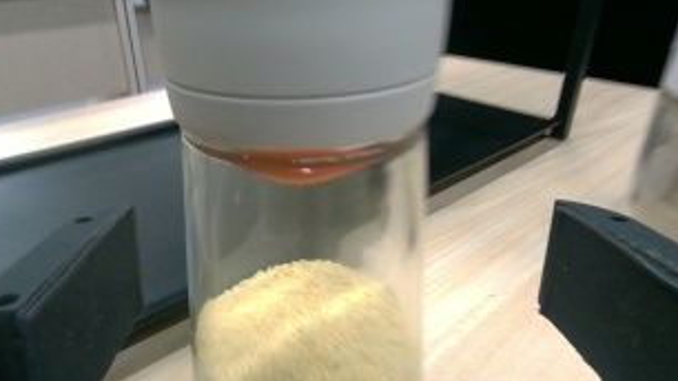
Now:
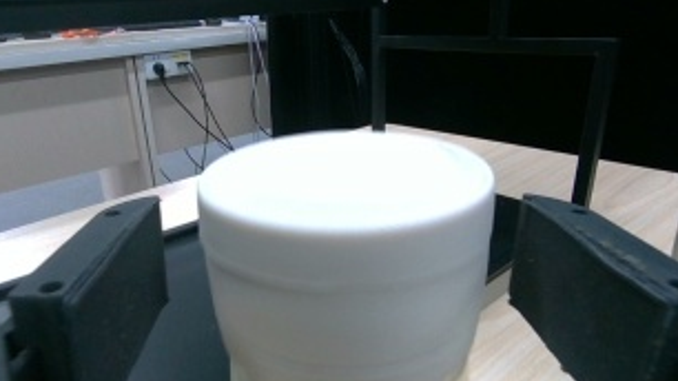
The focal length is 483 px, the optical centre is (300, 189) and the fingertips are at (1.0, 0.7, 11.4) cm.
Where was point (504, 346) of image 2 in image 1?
[478, 227]
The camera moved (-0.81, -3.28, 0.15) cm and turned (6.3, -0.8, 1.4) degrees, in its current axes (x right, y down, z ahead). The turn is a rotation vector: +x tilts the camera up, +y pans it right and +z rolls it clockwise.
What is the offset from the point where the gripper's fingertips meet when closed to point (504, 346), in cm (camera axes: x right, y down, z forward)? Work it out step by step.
In image 1: (478, 227)
Lens distortion: small
Corrected for the turn = (478, 227) rotated by (-6.3, 0.8, -1.4) degrees = (490, 277)
Parallax in y = 277 - 346 = -69 px
Pixels from centre = 277 - 189 = 88 px
Depth = (focal length · move down - pixels from centre · move ahead) / parallax = (483 · (-3.28) - 88 · 0.15) / (-69) = (-1584.24 - 13.2) / (-69) = -1597.44 / (-69) = 23.2 cm
Right of the camera ≈ 9.9 cm
Down from the camera ≈ 7.7 cm
Offset = (right, down, depth) - fingertips = (9.9, 7.7, 23.2) - (1.0, 0.7, 11.4) = (8.9, 7.0, 11.8) cm
If I closed now, would that point be between the fingertips? no
